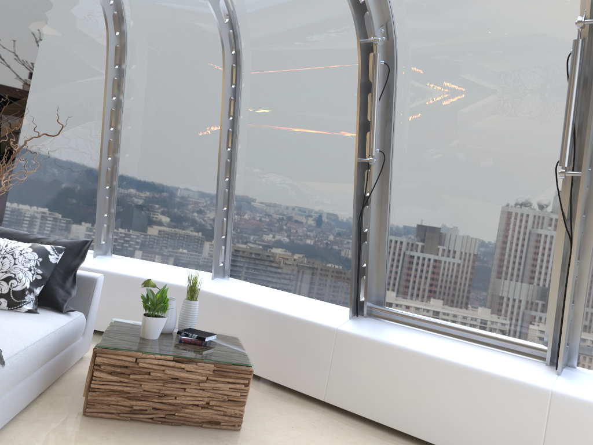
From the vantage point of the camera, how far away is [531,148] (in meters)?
3.49

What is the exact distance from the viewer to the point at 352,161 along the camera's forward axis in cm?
432

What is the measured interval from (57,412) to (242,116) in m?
3.03

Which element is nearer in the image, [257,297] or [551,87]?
[551,87]

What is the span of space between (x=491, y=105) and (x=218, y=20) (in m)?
2.34

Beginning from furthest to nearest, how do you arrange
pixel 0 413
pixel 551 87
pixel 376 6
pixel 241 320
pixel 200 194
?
1. pixel 200 194
2. pixel 241 320
3. pixel 376 6
4. pixel 551 87
5. pixel 0 413

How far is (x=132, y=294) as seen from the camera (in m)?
4.94

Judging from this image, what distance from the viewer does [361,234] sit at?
13.4 feet

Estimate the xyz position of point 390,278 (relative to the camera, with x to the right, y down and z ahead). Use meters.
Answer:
(0.78, 0.47, 4.28)

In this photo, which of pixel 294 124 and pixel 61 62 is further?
pixel 61 62

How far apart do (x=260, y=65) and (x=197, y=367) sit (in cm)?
283

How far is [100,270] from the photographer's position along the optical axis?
16.3 feet

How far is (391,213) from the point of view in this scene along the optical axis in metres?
4.19

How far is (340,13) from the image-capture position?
13.2 ft

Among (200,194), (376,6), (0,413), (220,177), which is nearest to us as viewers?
(0,413)

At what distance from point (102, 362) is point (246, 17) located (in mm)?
3096

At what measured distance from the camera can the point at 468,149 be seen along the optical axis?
12.3 feet

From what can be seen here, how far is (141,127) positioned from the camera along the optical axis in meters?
5.14

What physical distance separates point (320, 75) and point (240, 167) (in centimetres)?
125

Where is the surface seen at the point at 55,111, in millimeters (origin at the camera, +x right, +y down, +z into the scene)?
(-2430, -1120, 5186)

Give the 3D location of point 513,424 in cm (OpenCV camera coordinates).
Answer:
(137, 127, 323)

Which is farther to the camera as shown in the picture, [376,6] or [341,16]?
[341,16]

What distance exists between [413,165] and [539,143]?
92cm
